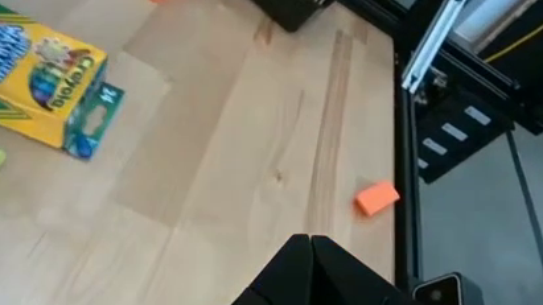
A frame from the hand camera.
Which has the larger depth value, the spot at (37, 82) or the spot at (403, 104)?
spot at (403, 104)
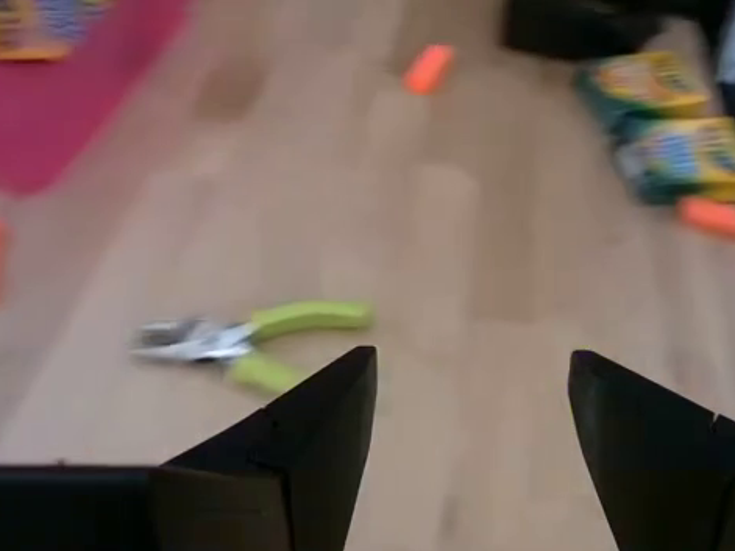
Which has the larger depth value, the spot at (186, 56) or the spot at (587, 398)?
spot at (186, 56)
